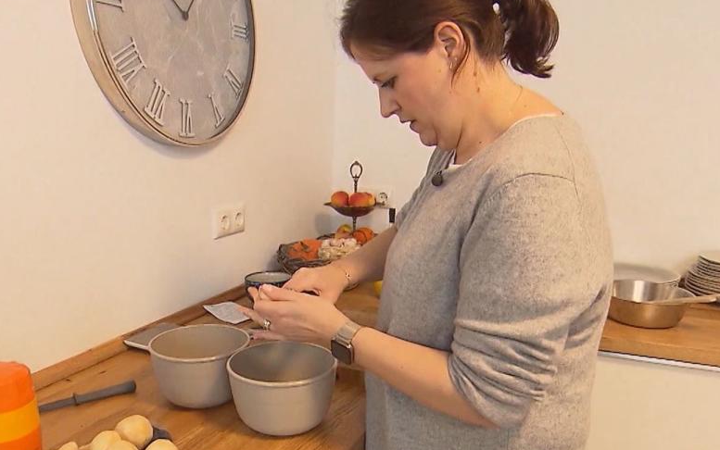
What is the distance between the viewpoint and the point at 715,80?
152cm

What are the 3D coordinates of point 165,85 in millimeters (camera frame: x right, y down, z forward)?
(-382, -274, 1196)

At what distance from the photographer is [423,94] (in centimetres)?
80

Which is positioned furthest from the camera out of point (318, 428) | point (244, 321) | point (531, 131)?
point (244, 321)

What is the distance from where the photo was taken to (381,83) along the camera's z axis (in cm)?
83

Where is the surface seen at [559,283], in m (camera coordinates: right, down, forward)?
(0.22, 0.06, 0.65)

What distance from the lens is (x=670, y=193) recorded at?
5.26 feet

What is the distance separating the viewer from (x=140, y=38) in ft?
3.71

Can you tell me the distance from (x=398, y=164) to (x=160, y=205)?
0.83 m

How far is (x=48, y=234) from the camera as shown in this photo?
1.04 meters

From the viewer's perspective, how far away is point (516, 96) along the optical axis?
80 cm

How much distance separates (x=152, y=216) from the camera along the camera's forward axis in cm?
124

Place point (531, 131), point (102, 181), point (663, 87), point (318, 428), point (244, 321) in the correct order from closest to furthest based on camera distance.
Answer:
point (531, 131)
point (318, 428)
point (102, 181)
point (244, 321)
point (663, 87)

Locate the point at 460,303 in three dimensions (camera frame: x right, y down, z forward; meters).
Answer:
(0.12, 0.09, 0.71)

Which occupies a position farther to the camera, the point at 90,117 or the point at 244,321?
the point at 244,321

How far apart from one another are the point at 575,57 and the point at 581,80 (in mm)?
63

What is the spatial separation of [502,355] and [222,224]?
3.03ft

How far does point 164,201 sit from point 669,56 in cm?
132

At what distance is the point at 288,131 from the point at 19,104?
79 centimetres

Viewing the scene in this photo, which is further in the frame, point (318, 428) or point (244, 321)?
point (244, 321)

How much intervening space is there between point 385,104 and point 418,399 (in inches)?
16.2

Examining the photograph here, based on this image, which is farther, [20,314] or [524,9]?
[20,314]

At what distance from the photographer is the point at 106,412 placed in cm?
97
